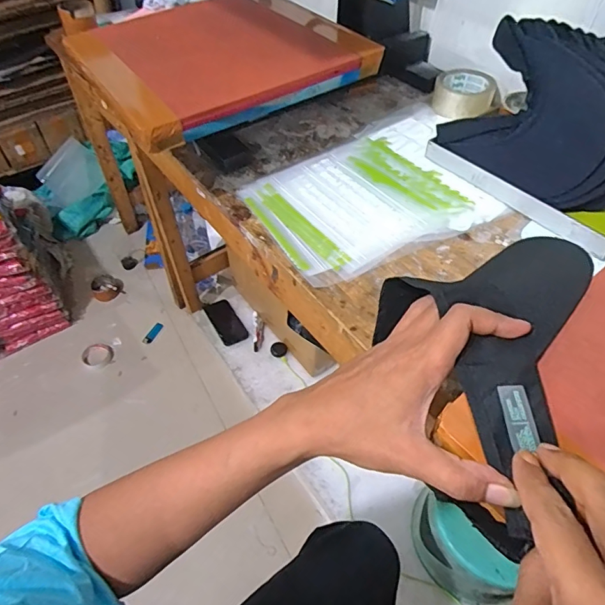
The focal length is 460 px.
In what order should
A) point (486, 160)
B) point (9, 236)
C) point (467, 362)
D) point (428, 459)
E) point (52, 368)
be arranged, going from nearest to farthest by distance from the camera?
point (428, 459) < point (467, 362) < point (486, 160) < point (9, 236) < point (52, 368)

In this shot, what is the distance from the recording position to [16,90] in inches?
58.96

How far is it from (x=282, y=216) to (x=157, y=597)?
2.830ft

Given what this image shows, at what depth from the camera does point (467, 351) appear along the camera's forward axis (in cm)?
33.8

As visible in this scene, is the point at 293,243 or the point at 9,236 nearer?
the point at 293,243

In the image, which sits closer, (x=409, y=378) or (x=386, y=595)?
(x=409, y=378)

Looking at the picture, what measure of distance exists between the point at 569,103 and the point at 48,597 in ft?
2.48

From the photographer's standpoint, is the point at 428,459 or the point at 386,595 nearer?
the point at 428,459

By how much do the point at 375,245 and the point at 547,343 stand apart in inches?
12.16

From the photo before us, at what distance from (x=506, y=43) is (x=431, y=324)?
0.51 metres

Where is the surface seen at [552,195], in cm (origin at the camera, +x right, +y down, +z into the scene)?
(33.9, -14.6, 64.7)

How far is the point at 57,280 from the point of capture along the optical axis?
4.721ft

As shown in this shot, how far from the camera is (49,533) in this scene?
355 mm

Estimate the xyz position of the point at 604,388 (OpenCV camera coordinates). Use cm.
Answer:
(20.1, 5.7, 32.0)

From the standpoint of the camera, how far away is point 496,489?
0.28 m

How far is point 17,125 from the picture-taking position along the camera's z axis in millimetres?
1567

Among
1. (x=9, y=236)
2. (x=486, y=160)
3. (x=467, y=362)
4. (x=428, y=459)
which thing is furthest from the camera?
(x=9, y=236)

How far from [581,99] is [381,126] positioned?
0.31 m

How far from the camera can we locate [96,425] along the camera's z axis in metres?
1.24

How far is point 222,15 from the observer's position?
2.342ft

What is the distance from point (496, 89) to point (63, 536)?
88.2cm

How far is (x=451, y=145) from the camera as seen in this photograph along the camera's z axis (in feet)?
2.35

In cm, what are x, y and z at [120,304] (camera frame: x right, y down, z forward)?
(-61.3, 0.5, 151.5)
